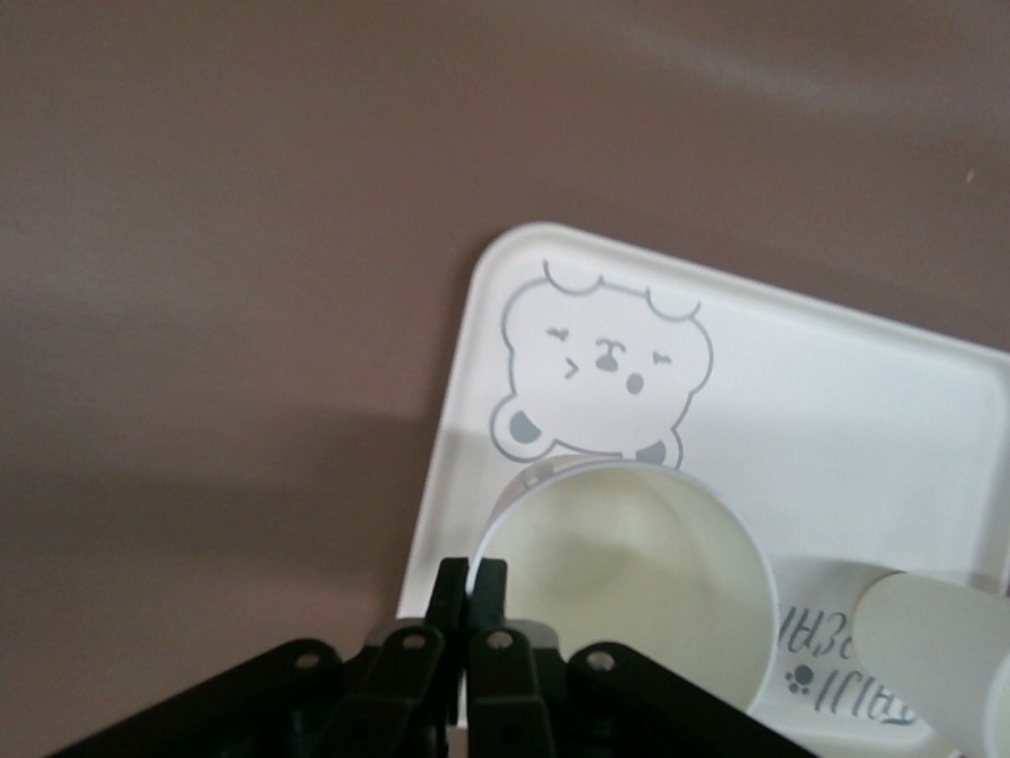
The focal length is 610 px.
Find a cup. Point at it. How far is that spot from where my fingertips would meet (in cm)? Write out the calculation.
Where the fingertips would meet: pixel (471, 617), depth: about 16.4 cm
Cup: pixel (622, 551), depth: about 22.1 cm
Ahead = object depth - fingertip depth = 22.1 - 16.4 = 5.7 cm
Right of the fingertips: about 5.1 cm
Down from the fingertips: about -0.2 cm
Distance = sqrt(ahead^2 + right^2 + down^2) = sqrt(5.7^2 + 5.1^2 + (-0.2)^2) = 7.7 cm
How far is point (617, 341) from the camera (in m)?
0.280
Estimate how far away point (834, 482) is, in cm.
30.6
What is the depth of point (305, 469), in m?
0.260
